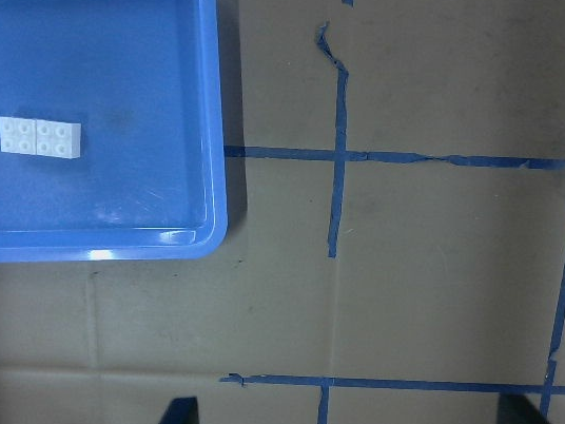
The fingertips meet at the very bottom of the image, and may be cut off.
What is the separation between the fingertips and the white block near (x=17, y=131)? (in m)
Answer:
I'd put it at 0.423 m.
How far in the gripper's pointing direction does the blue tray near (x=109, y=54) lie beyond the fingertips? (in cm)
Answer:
30.9 cm in the pointing direction.
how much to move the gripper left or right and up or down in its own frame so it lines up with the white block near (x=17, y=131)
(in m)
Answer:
The gripper should go 0.278 m left and 0.114 m up.
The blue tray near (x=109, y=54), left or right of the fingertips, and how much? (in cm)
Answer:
Something like 19.6 cm left.
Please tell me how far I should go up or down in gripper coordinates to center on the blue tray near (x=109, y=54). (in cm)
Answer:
The gripper's vertical error to the blue tray near (x=109, y=54), expressed in its own frame, is 18.4 cm up.
